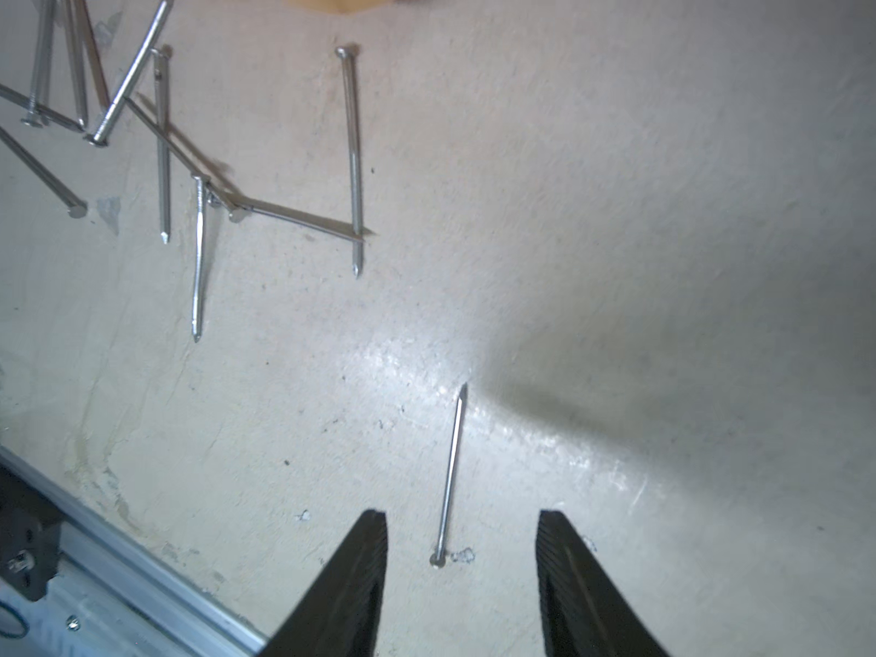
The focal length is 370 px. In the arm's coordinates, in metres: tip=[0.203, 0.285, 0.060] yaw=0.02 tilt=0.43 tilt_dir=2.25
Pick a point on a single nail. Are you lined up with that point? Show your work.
Single nail: pixel (450, 471)
Where the gripper would land: (498, 443)
Error right in the image ≈ -0.019 m
Error up in the image ≈ -0.014 m
Image right, in the arm's axes = (cos(yaw), sin(yaw)) = (cos(0.02), sin(0.02)) = (1.000, 0.020)
Image up, in the arm's axes = (-sin(yaw), cos(yaw)) = (-0.020, 1.000)
Move = error right × image right + error up × image up = -0.019 × (1.000, 0.020) + (-0.014) × (-0.020, 1.000) = (-0.019, -0.014) m
Target = tip + move = (0.203, 0.285) + (-0.019, -0.014) = (0.184, 0.271) m
Length of the move = √((-0.019)² + (-0.014)²) = 0.024 m
Lined up (within 0.02 m)? 0.024 ≥ 0.02, so no
